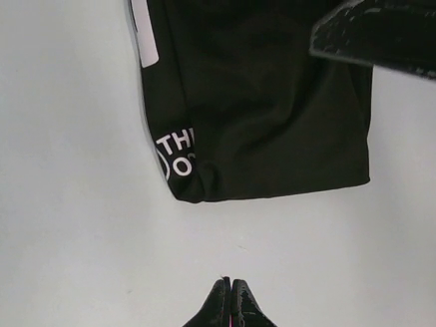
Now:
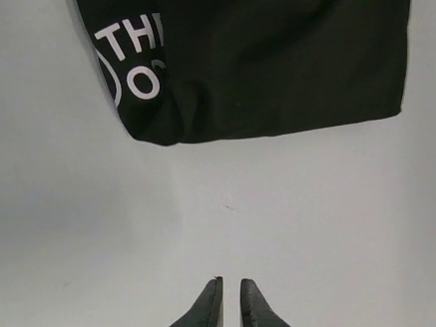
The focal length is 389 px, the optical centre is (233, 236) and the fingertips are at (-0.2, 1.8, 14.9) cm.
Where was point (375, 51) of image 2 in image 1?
[337, 144]
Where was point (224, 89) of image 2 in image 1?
[229, 168]
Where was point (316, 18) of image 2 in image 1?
[287, 127]
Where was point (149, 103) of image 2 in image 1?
[185, 177]
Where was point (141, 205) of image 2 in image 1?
[179, 242]
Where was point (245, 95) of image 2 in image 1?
[243, 171]
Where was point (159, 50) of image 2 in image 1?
[192, 148]
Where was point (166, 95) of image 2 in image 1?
[195, 172]
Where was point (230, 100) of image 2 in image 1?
[233, 174]
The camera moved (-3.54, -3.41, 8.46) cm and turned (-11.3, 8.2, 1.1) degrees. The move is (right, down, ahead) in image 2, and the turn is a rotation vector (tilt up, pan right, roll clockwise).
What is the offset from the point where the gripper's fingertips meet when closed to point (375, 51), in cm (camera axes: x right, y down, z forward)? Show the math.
Match in image 1: (337, 144)
Lens distortion: small
Without the rotation = (337, 144) rotated by (11.3, -8.2, -1.1) degrees = (281, 60)
Parallax in x = 281 − 375 = -94 px
Pixels from centre = 281 − 233 = 48 px
Depth = (focal length × move right − pixels from centre × move ahead) / parallax = (389 × (-3.54) − 48 × 8.46) / (-94) = (-1377.06 − 406.08) / (-94) = -1783.14 / (-94) = 19.0 cm
Right of the camera = (x − centre x) × depth / focal length = (375 − 233) × 19.0 / 389 = 6.9 cm
Down from the camera = (y − centre y) × depth / focal length = (51 − 236) × 19.0 / 389 = -9.0 cm
Offset = (right, down, depth) − fingertips = (6.9, -9.0, 19.0) − (-0.2, 1.8, 14.9) = (7.1, -10.8, 4.1) cm
Between the fingers? no
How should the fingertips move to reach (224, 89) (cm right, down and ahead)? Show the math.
Match in image 1: (229, 168)
Lens distortion: small
Without the rotation = (229, 168) rotated by (11.3, -8.2, -1.1) degrees = (169, 84)
Parallax in x = 169 − 224 = -55 px
Pixels from centre = 169 − 233 = -64 px
Depth = (focal length × move right − pixels from centre × move ahead) / parallax = (389 × (-3.54) − (-64) × 8.46) / (-55) = (-1377.06 − (-541.44)) / (-55) = -835.62 / (-55) = 15.2 cm
Right of the camera = (x − centre x) × depth / focal length = (224 − 233) × 15.2 / 389 = -0.4 cm
Down from the camera = (y − centre y) × depth / focal length = (89 − 236) × 15.2 / 389 = -5.7 cm
Offset = (right, down, depth) − fingertips = (-0.4, -5.7, 15.2) − (-0.2, 1.8, 14.9) = (-0.2, -7.5, 0.3) cm
Between the fingers? no
